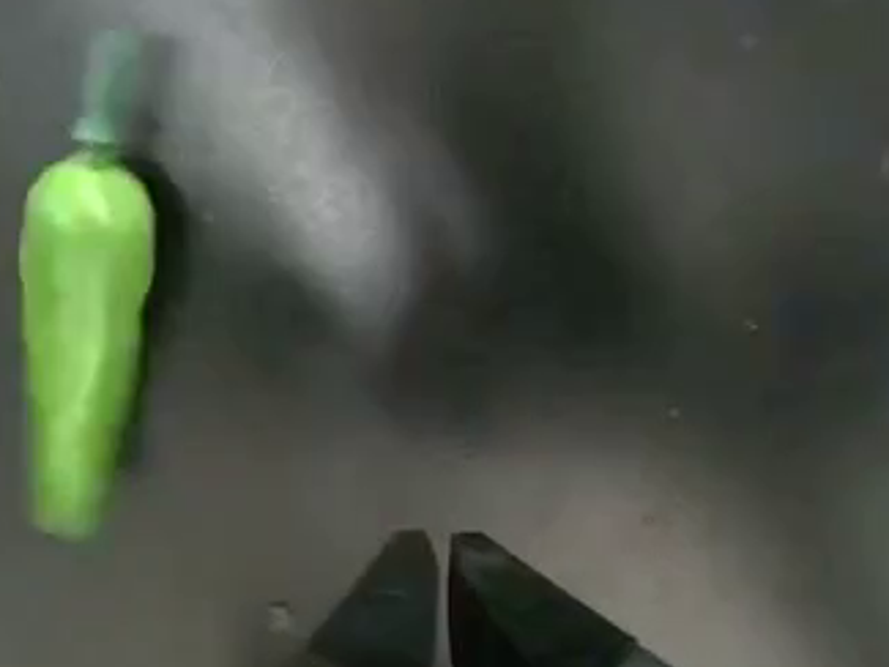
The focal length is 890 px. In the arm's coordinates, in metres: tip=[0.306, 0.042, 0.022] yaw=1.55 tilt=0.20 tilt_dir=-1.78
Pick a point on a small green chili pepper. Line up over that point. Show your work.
Small green chili pepper: at (86, 326)
Spot straight below the gripper: (474, 500)
Gap right in the image: about -0.052 m
Gap up in the image: about 0.028 m
Image right, in the arm's axes = (cos(yaw), sin(yaw)) = (cos(1.55), sin(1.55)) = (0.021, 1.000)
Image up, in the arm's axes = (-sin(yaw), cos(yaw)) = (-1.000, 0.021)
Move = gap right * image right + gap up * image up = -0.052 * (0.021, 1.000) + 0.028 * (-1.000, 0.021) = (-0.029, -0.051) m
Target = tip + move = (0.306, 0.042) + (-0.029, -0.051) = (0.277, -0.009) m
Length of the move = sqrt((-0.029)^2 + (-0.051)^2) = 0.059 m
Lined up before the move (within 0.02 m)? 0.059 >= 0.02, so no
